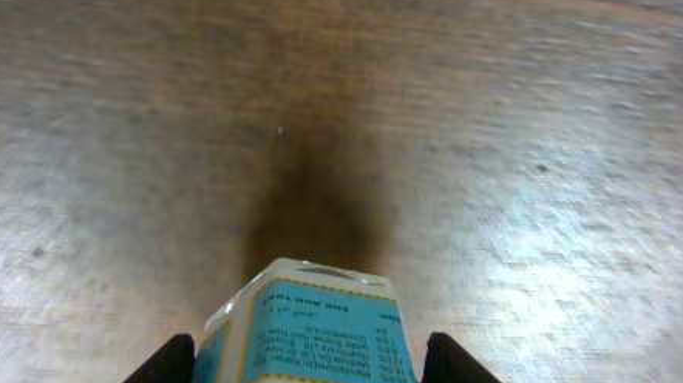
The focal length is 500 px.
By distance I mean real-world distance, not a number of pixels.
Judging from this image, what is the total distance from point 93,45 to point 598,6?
0.082m

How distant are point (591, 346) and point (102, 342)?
0.381ft

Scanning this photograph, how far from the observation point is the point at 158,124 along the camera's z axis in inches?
3.45

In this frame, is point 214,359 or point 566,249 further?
point 566,249

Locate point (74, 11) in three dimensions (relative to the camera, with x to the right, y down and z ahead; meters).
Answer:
(-0.043, -0.029, 0.077)

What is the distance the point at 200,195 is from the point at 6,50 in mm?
41

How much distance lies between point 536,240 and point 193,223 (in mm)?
70

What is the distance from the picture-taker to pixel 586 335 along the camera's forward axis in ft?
0.397

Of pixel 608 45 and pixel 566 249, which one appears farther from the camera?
pixel 566 249

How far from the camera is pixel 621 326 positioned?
0.394 ft

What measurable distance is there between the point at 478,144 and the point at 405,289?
3.7cm

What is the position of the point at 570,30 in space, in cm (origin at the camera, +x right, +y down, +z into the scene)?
(3.7, -2.6, 8.3)

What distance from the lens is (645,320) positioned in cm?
11.9

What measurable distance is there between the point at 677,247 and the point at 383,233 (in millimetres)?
62

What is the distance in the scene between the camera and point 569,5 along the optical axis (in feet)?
0.266

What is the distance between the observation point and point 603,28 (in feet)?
0.273

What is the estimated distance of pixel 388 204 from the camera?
0.326 ft

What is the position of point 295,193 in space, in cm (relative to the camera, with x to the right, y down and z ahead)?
(-0.9, 0.0, 9.7)

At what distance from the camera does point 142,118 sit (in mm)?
87

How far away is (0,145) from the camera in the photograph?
0.088 metres
